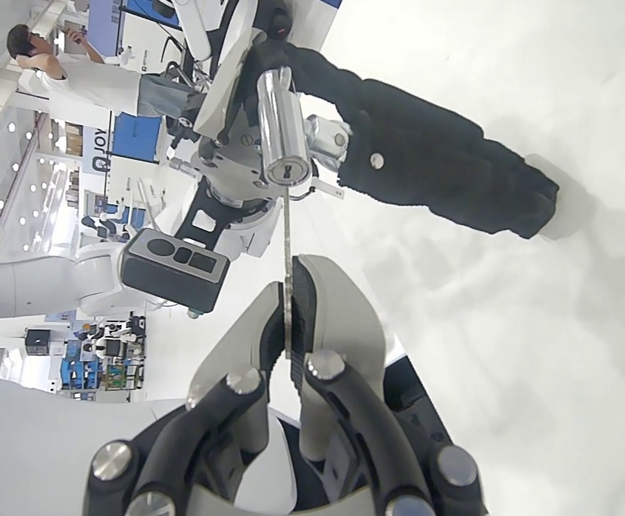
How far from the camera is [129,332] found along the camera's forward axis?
3.588 meters

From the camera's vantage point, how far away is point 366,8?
544 mm

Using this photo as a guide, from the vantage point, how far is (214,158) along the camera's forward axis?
24.0 centimetres

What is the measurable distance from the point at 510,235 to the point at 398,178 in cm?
17.4

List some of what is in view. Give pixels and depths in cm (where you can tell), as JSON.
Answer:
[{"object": "key", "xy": [287, 232]}, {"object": "keyhole", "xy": [288, 171], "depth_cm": 14.0}]

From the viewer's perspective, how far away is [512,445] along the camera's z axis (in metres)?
0.289

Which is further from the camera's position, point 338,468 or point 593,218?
point 593,218

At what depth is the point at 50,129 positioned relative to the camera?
16.410ft

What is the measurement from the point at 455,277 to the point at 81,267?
18.99 inches

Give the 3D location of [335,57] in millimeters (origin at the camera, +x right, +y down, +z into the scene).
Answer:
(37, -318, 591)

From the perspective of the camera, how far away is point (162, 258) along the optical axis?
0.224 metres

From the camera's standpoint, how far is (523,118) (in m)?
0.332

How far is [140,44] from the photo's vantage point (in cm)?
314.8

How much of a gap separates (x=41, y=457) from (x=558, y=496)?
17.81 inches

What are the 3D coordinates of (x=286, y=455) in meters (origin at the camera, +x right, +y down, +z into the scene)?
(-0.032, 0.261, 0.457)

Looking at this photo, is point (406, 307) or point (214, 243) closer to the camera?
point (214, 243)

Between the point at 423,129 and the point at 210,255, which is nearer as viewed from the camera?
the point at 423,129

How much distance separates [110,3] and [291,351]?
4.191 metres
